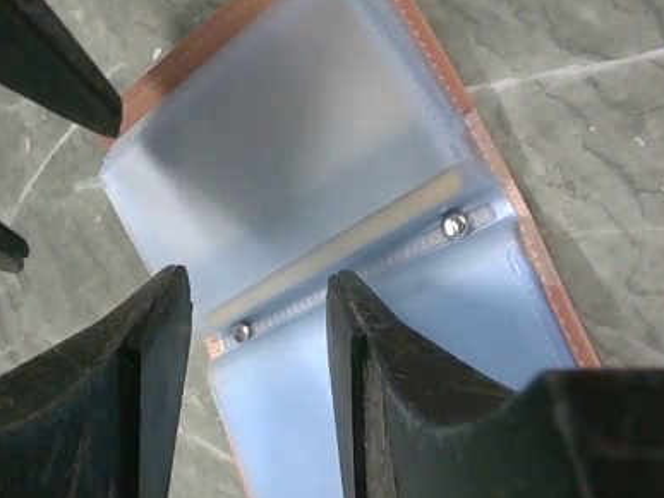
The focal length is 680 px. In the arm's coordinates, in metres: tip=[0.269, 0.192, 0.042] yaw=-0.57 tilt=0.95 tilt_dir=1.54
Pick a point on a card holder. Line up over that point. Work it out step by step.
Card holder: pixel (307, 141)
Spot straight below the gripper: (330, 256)
Gap right in the picture ≈ -0.006 m
Gap up in the picture ≈ 0.030 m
Picture right, in the arm's axes = (cos(yaw), sin(yaw)) = (cos(-0.57), sin(-0.57)) = (0.842, -0.540)
Picture up, in the arm's axes = (-sin(yaw), cos(yaw)) = (0.540, 0.842)
Move = gap right × picture right + gap up × picture up = -0.006 × (0.842, -0.540) + 0.030 × (0.540, 0.842) = (0.011, 0.028) m
Goal = tip + move = (0.269, 0.192) + (0.011, 0.028) = (0.280, 0.220) m
Distance to move = √(0.011² + 0.028²) = 0.030 m
Lined up to begin with (within 0.02 m)? 0.030 ≥ 0.02, so no
